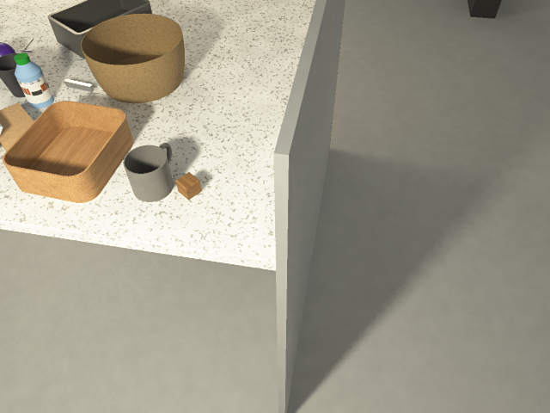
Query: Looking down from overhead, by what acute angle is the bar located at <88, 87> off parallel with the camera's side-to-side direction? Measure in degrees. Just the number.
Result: 19
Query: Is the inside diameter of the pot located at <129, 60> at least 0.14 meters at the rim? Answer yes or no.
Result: Yes.
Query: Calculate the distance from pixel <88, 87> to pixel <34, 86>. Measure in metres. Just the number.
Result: 0.12
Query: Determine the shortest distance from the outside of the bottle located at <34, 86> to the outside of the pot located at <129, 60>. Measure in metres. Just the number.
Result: 0.10
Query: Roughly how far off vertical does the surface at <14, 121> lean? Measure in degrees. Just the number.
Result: 90
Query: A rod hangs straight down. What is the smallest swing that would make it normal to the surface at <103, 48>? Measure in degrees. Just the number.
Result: 82
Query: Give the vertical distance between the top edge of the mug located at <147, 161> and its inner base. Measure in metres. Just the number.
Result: 0.07
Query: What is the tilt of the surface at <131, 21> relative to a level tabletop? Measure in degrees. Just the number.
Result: 88
